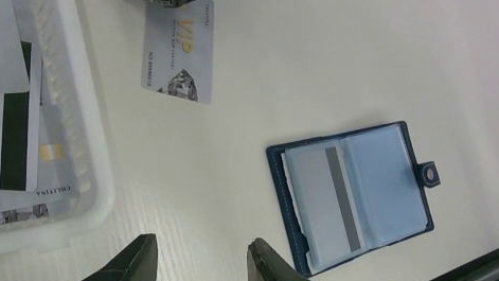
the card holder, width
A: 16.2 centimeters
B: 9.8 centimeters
B: 9.8 centimeters
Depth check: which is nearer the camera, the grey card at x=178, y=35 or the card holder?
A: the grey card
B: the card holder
A: the grey card
